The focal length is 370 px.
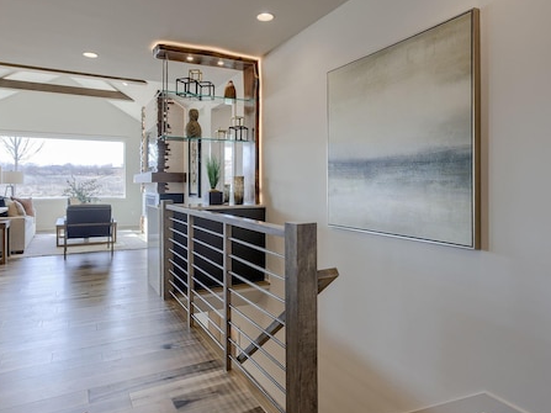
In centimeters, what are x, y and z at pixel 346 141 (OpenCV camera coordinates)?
(51, -47, 264)

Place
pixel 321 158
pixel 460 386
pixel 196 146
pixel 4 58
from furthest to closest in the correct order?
pixel 196 146 > pixel 4 58 > pixel 321 158 > pixel 460 386

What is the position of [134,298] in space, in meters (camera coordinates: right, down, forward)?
(-1.39, 0.91, 3.60)

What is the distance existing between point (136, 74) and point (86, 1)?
1.80 m

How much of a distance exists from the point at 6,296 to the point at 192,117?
2.67 metres

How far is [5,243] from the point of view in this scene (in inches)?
206

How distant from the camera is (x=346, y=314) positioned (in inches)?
110

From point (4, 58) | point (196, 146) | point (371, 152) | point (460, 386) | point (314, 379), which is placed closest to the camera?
point (314, 379)

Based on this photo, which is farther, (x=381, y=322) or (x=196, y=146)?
(x=196, y=146)

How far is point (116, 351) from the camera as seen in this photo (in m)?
2.45

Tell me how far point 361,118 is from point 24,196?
9.09 meters

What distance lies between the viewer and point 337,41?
2771 mm

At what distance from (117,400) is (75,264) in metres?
3.92

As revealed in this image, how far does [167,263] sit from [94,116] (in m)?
7.36

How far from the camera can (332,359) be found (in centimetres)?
298

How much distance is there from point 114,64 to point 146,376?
3.28m

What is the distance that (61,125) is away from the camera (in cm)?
884

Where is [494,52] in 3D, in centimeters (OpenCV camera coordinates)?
(104, -74, 176)

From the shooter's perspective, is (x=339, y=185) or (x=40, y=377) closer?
(x=40, y=377)

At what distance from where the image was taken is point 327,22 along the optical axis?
2.86m

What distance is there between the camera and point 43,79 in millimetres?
7925

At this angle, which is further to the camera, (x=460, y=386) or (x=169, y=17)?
(x=169, y=17)

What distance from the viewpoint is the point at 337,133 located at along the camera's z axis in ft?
8.95
